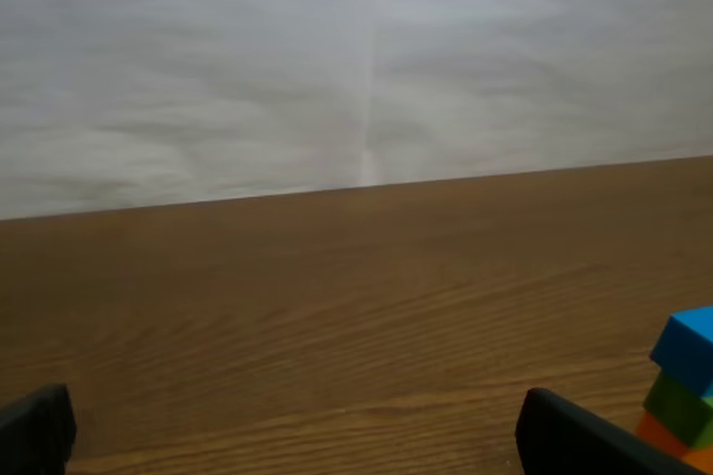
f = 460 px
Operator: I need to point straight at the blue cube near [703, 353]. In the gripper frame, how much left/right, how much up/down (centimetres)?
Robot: 17.8 centimetres to the right and 6.0 centimetres down
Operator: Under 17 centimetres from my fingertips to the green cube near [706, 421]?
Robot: no
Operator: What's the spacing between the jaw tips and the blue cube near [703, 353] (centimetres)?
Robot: 21.4 centimetres
